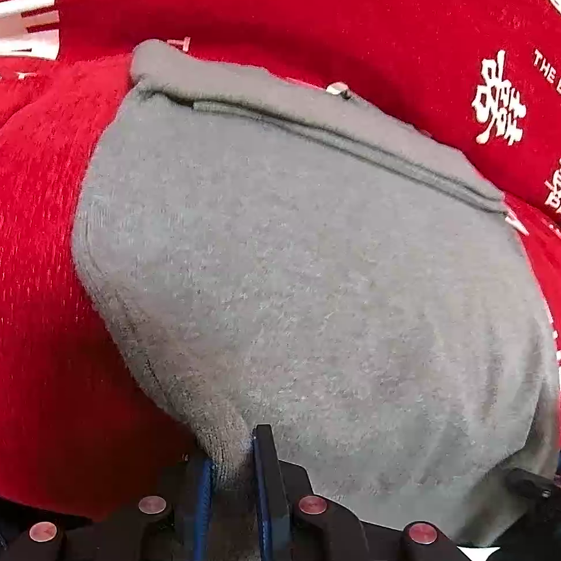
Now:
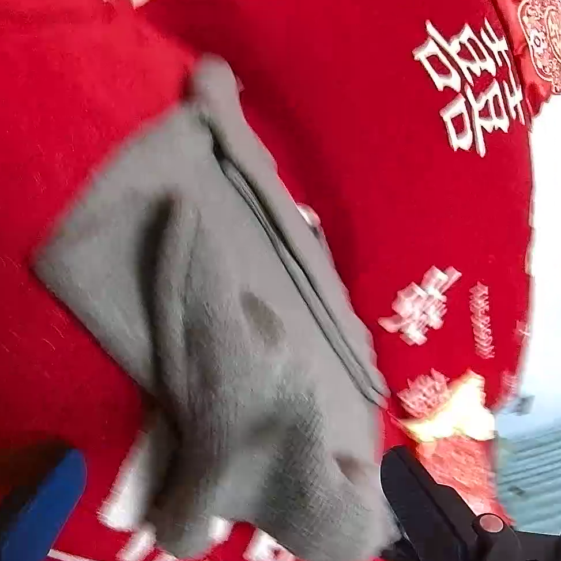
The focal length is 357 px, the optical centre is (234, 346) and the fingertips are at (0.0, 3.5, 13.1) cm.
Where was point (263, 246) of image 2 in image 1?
[266, 135]
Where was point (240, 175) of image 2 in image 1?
[210, 102]
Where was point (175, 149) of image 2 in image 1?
[136, 124]
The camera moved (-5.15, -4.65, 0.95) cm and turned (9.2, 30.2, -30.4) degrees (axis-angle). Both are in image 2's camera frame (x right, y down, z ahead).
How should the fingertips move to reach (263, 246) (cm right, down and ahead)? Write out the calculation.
Match in image 1: (266, 135)
Lens distortion: too large to triangulate
Depth by eye: about 24.2 cm
Right of the camera: about 2.0 cm
Down from the camera: about -7.0 cm
From the fingertips = (right, down, depth) - fingertips = (2.0, -7.0, 24.2) - (0.0, 3.5, 13.1) = (2.0, -10.5, 11.1) cm
Would the fingertips close on that exact spot? no
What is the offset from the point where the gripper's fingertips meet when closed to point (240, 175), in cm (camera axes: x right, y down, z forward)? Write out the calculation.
Match in image 1: (210, 102)
Lens distortion: too large to triangulate
Depth by eye: about 22.2 cm
Right of the camera: about 0.4 cm
Down from the camera: about -11.6 cm
From the fingertips = (right, down, depth) - fingertips = (0.4, -11.6, 22.2) - (0.0, 3.5, 13.1) = (0.4, -15.1, 9.1) cm
Would the fingertips close on that exact spot? no
